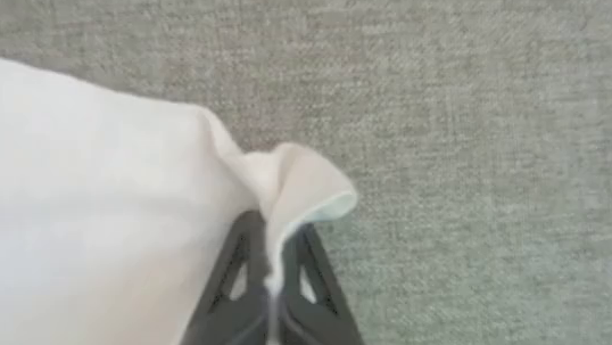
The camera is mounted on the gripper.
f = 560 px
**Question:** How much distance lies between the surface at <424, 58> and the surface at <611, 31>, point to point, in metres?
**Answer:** about 0.036 metres

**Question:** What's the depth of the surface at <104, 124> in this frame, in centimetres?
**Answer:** about 10.3 centimetres

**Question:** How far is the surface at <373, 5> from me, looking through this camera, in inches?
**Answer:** about 4.3 inches

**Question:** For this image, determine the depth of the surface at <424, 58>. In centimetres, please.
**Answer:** about 10.8 centimetres

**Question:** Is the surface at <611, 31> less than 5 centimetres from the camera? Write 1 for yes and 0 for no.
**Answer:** 0

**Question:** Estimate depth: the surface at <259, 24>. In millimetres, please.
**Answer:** about 106 millimetres

